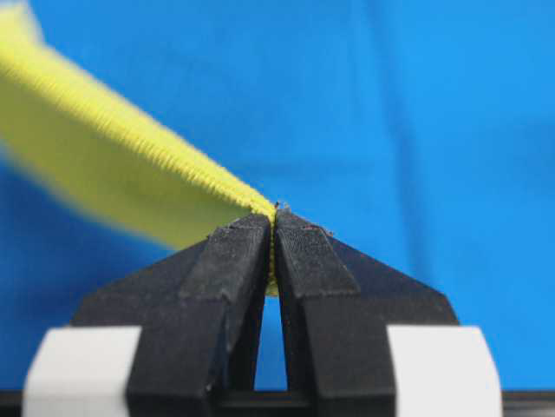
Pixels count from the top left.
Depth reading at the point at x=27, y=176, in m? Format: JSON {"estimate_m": 0.34}
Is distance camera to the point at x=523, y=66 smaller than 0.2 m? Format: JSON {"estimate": false}
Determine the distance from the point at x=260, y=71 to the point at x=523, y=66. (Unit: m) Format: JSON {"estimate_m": 0.17}
